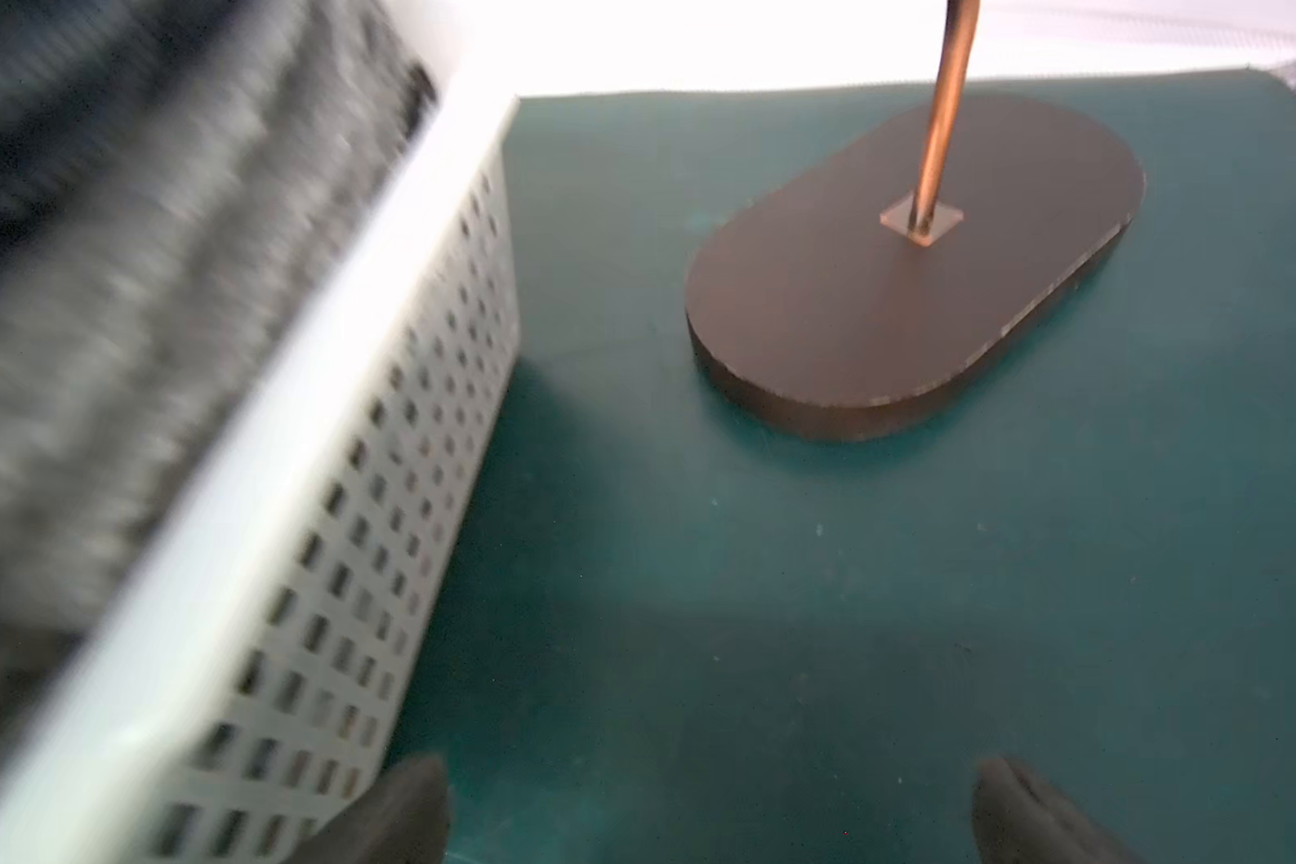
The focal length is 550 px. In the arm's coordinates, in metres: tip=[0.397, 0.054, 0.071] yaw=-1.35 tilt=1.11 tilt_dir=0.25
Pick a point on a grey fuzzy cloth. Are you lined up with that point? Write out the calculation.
Grey fuzzy cloth: at (76, 376)
Spot straight below the gripper: (721, 843)
Error right in the image ≈ -0.084 m
Error up in the image ≈ 0.039 m
Image right, in the arm's axes = (cos(yaw), sin(yaw)) = (cos(-1.35), sin(-1.35)) = (0.219, -0.976)
Image up, in the arm's axes = (-sin(yaw), cos(yaw)) = (0.976, 0.219)
Move = error right · image right + error up · image up = -0.084 · (0.219, -0.976) + 0.039 · (0.976, 0.219) = (0.020, 0.091) m
New position = tip + move = (0.397, 0.054) + (0.020, 0.091) = (0.417, 0.145) m
Length of the move = √(0.020² + 0.091²) = 0.093 m
Lined up (within 0.02 m)? 0.093 ≥ 0.02, so no
